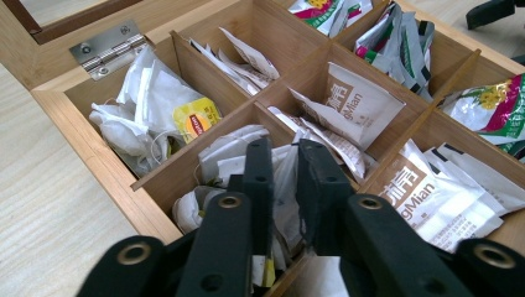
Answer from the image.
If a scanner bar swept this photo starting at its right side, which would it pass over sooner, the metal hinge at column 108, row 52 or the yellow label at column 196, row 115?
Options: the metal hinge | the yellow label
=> the yellow label
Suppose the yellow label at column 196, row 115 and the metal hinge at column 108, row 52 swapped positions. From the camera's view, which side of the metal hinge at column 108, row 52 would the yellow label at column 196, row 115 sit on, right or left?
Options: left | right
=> left
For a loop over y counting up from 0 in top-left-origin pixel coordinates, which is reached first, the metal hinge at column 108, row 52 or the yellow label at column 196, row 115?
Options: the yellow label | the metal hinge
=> the metal hinge
